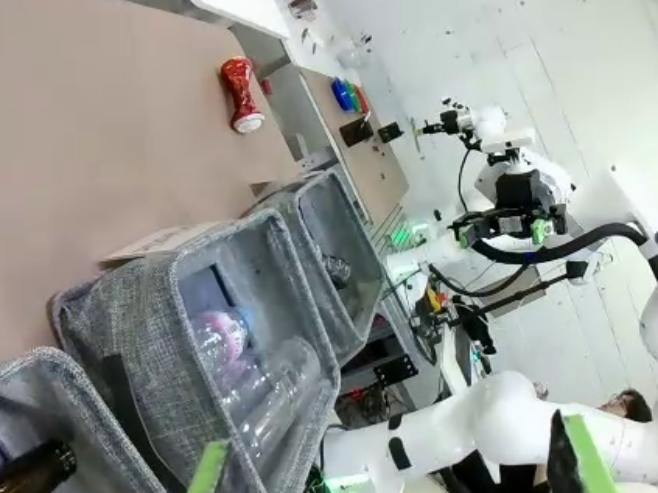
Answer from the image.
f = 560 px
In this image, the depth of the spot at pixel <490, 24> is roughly 330cm.
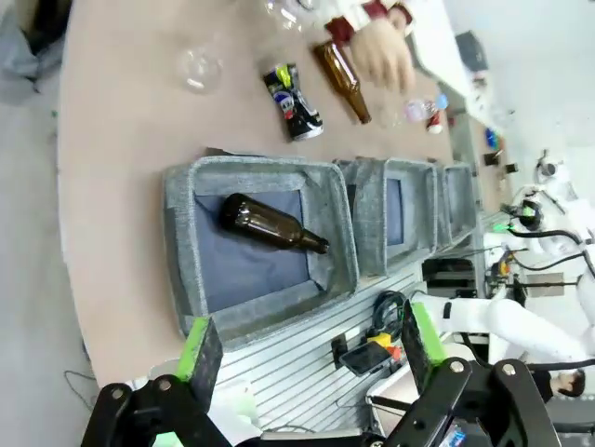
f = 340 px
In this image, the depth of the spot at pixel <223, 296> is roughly 45cm.
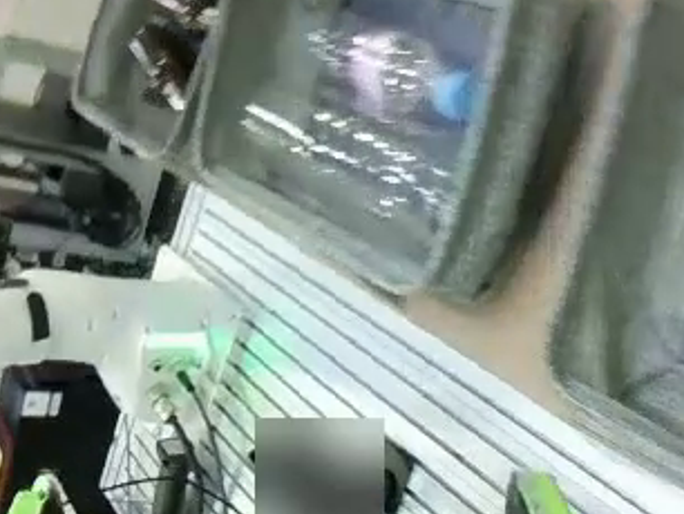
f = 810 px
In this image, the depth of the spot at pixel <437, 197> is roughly 50cm.
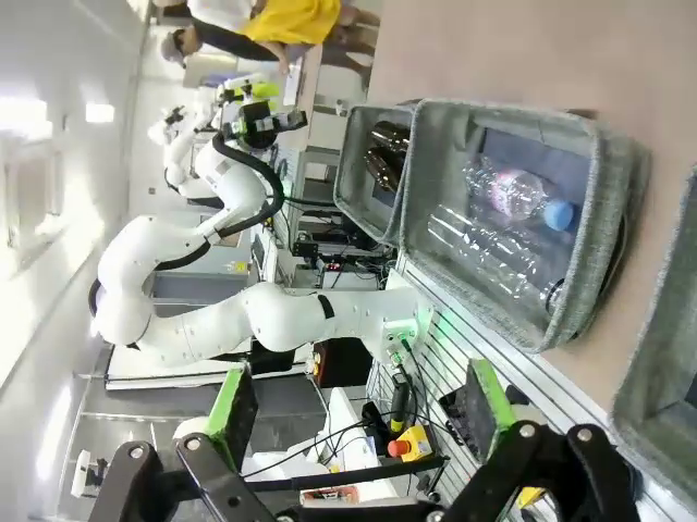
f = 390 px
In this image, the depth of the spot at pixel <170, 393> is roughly 333cm.
